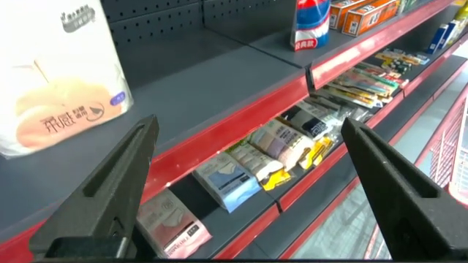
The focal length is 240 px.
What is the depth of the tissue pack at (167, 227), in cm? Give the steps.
Real size: about 12.6 cm
Edges: (148, 242), (190, 212)
Apparent size = sqrt((190 - 148)^2 + (242 - 212)^2) = 52 px
Distance = focal length * real size / apparent size = 240 * 12.6 / 52 = 58.2 cm
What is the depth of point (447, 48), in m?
1.422
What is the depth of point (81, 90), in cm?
27.8
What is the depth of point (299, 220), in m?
1.056
